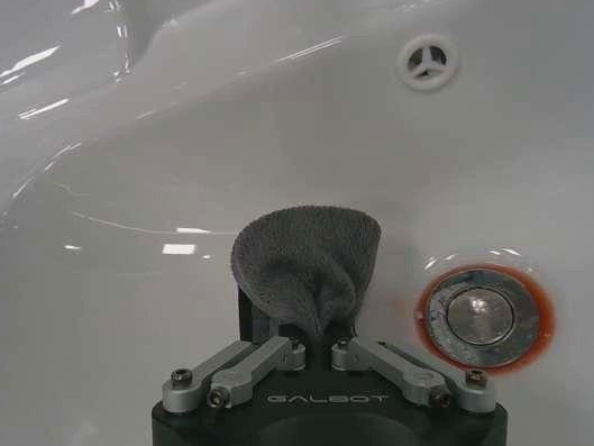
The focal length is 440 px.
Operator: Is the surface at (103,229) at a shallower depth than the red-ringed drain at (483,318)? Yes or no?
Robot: no
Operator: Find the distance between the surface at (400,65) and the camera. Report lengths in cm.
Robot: 22.0 cm
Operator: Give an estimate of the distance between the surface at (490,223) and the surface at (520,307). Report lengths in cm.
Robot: 4.9 cm
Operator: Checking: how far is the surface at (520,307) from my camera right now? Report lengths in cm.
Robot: 23.4 cm
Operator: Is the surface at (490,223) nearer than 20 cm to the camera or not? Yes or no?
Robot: no
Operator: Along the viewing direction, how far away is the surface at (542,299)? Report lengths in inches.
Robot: 9.1 in
